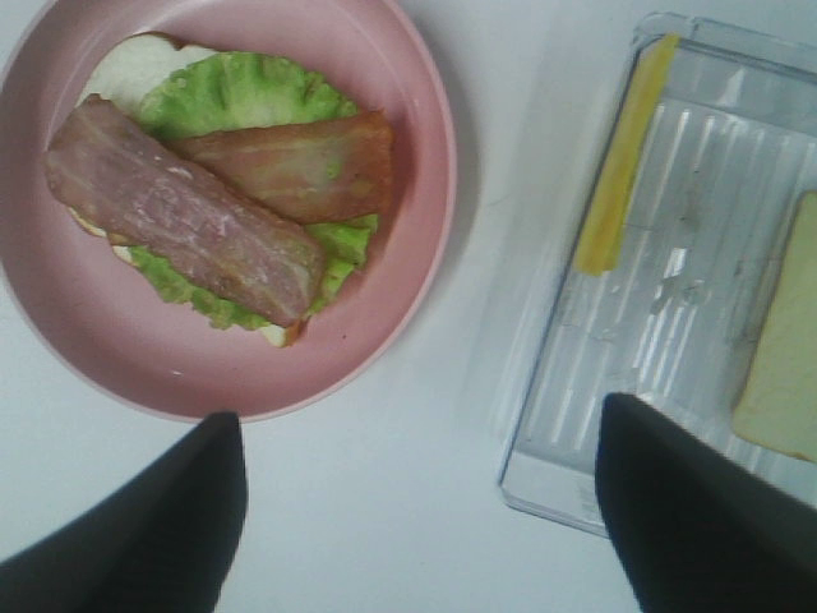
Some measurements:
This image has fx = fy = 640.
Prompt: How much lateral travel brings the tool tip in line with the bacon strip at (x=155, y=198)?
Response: left 10.3 cm

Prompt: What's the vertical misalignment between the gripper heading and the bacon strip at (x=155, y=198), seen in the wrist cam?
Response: up 0.9 cm

